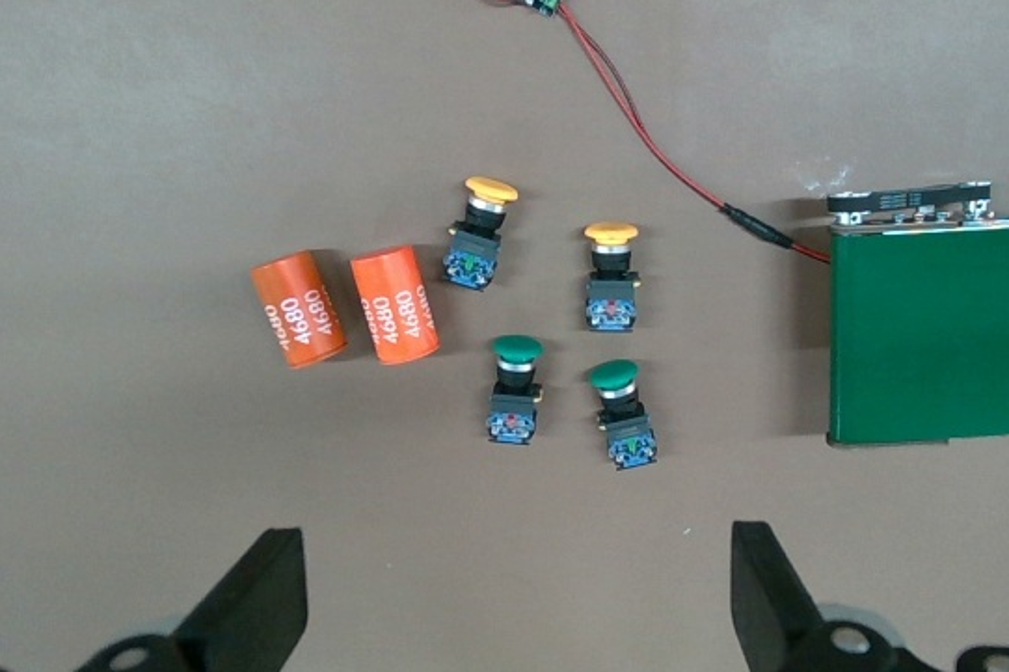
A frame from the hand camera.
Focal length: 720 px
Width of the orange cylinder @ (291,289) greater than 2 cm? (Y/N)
Y
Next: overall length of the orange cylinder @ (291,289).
Looks like 7.9 cm.
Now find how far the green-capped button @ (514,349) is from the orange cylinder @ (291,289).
That's roughly 16.8 cm.
